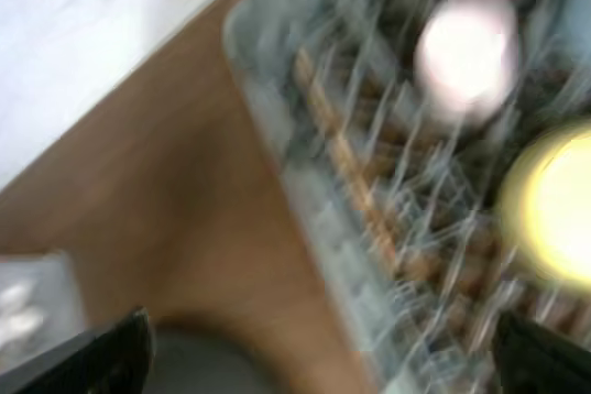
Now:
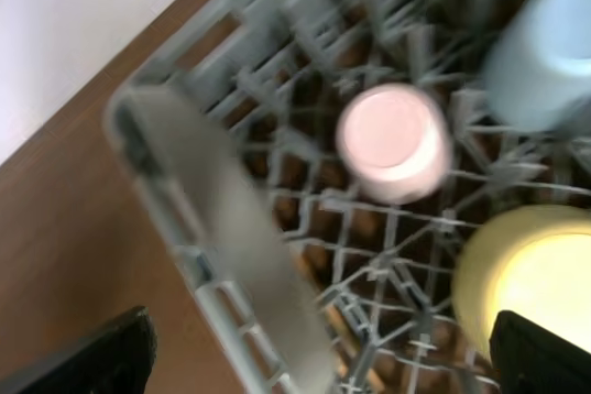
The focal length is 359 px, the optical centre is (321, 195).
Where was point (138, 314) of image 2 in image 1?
on the gripper
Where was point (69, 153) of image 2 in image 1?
[179, 70]
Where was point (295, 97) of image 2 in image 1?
[379, 24]
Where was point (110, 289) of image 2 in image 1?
[203, 185]
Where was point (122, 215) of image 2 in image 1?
[218, 124]
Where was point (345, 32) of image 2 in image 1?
out of view
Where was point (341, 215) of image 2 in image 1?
[408, 131]
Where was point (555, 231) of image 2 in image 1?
out of view
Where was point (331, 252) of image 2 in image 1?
[395, 163]
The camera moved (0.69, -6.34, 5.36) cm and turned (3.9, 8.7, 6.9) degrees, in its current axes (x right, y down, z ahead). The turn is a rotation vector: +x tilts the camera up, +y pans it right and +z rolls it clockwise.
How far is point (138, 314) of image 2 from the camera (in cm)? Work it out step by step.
Match in image 1: it moves with the camera, so can't triangulate
Estimated depth ~ 8.7 cm
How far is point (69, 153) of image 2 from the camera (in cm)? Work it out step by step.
Match in image 1: (179, 70)
Lens distortion: small
Corrected for the turn = (179, 70) rotated by (-3.9, -8.7, -6.9) degrees = (101, 110)
Parallax in y = 110 - 153 = -43 px
Pixels from centre = 110 - 195 = -85 px
Depth = (focal length * move down - pixels from centre * move ahead) / parallax = (359 * (-6.34) - (-85) * 5.36) / (-43) = (-2276.06 - (-455.6)) / (-43) = -1820.46 / (-43) = 42.3 cm
